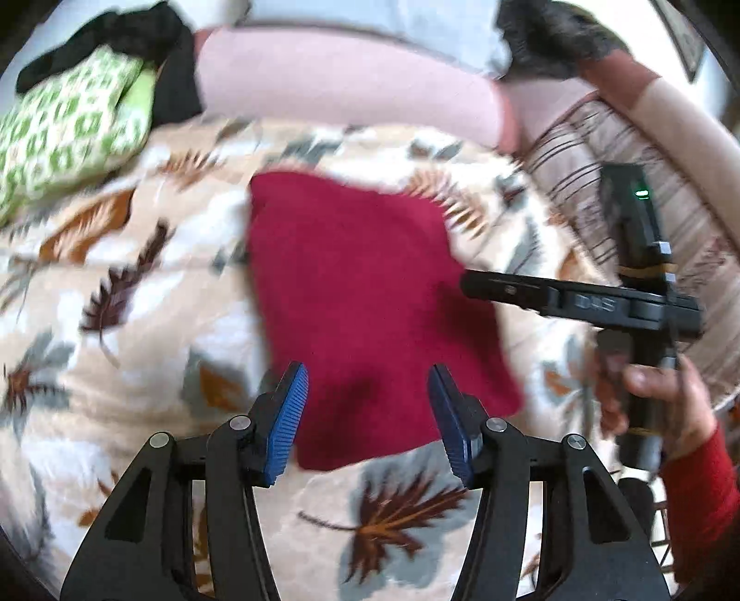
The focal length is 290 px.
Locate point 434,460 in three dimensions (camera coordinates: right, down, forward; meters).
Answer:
(0.055, 0.129, 0.204)

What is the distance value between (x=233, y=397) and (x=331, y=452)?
8.7 centimetres

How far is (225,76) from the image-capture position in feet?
0.994

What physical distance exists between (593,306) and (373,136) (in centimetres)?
41.9

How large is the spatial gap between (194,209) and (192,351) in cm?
17.9

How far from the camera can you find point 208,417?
0.179 meters

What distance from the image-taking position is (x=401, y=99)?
1.372 ft

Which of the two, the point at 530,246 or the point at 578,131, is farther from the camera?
the point at 578,131

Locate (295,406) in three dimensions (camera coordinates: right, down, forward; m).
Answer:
(-0.026, 0.038, 0.099)

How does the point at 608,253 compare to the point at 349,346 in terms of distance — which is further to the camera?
the point at 608,253

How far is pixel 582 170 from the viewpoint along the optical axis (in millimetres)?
459

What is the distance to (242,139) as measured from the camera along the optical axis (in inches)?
14.44

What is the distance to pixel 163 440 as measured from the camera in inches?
2.41

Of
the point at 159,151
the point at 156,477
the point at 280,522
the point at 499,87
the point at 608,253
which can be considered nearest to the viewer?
the point at 156,477

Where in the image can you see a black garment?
[138,36]

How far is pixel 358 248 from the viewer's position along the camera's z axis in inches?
8.68

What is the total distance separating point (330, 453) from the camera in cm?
16.8

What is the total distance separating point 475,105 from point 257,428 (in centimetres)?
65.3
